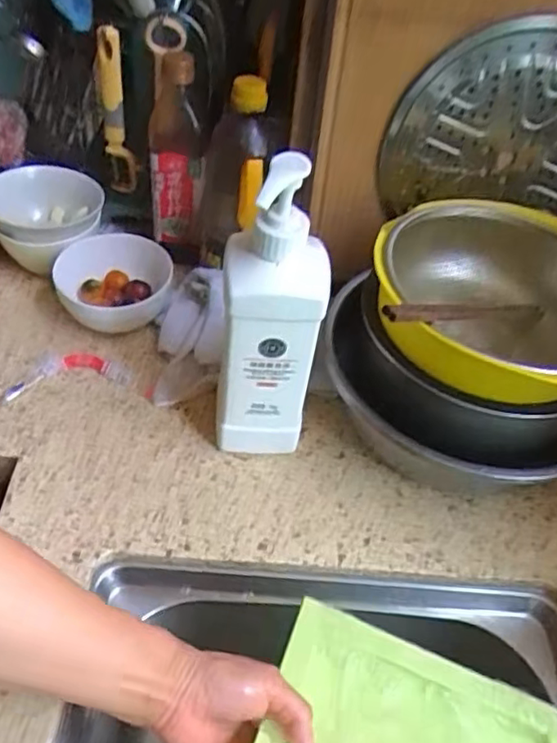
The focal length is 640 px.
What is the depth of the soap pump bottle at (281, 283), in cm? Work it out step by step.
Endpoints: (283, 152), (267, 454)
Actual size: about 25.0 cm
Apparent size = sqrt((283 - 267)^2 + (454 - 152)^2) = 302 px
Depth = focal length * actual size / apparent size = 640 * 25.0 / 302 = 53.0 cm
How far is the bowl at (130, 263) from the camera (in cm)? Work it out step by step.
Endpoints: (51, 280), (172, 280)
Actual size: about 13.5 cm
Apparent size = 172 - 51 = 121 px
Depth = focal length * actual size / apparent size = 640 * 13.5 / 121 = 71.4 cm
